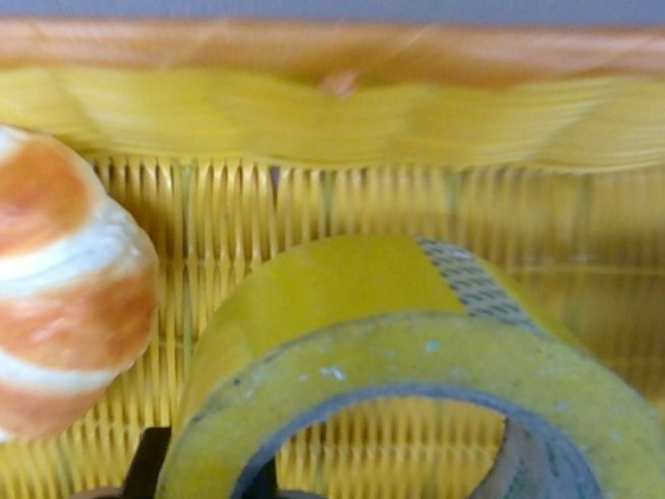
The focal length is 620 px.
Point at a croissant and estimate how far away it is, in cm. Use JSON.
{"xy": [32, 282], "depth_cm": 16.2}
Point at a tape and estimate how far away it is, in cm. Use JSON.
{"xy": [446, 361], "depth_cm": 10.9}
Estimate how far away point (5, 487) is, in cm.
23.3
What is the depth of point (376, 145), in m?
0.18
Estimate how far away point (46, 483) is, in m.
0.23
